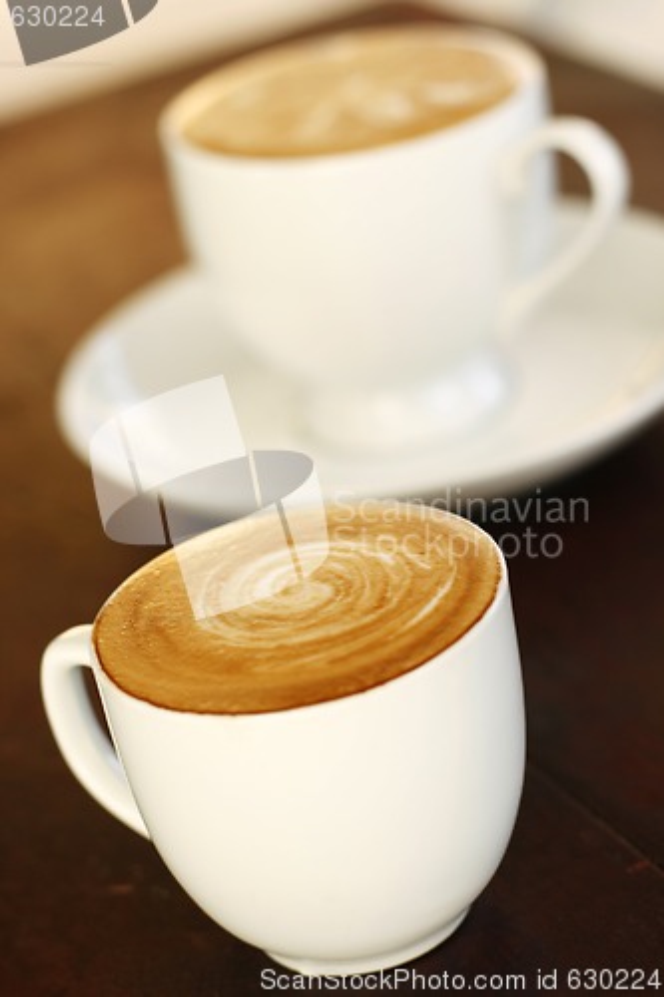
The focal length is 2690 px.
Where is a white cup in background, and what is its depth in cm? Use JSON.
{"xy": [389, 250], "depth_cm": 66.4}
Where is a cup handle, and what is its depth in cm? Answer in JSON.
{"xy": [601, 200], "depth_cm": 68.3}
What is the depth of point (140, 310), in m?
0.78
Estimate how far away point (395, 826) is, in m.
0.44
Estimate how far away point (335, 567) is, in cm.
46.2
